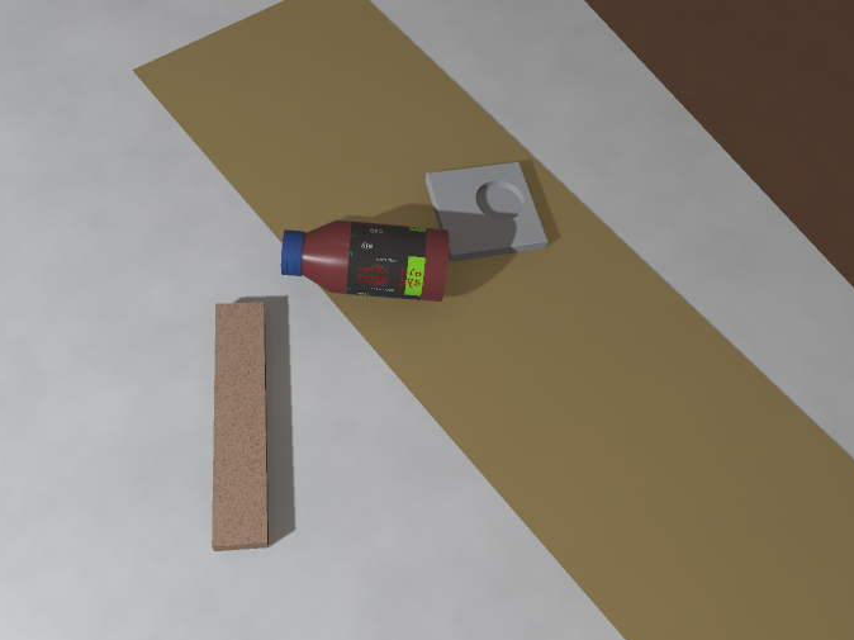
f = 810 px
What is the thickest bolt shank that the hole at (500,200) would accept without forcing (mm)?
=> 36
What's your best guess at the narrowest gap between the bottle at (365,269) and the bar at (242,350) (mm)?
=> 22
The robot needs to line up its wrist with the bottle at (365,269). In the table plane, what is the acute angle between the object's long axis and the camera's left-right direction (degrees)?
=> 2
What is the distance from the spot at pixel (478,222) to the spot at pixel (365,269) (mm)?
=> 109
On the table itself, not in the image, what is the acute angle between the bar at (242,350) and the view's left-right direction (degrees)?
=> 84
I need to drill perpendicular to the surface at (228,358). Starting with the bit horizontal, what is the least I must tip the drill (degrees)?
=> 90
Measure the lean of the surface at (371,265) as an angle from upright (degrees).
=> 48
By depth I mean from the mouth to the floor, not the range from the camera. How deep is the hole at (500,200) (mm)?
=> 7
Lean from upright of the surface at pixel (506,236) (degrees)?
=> 90
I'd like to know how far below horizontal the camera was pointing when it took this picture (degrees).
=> 60
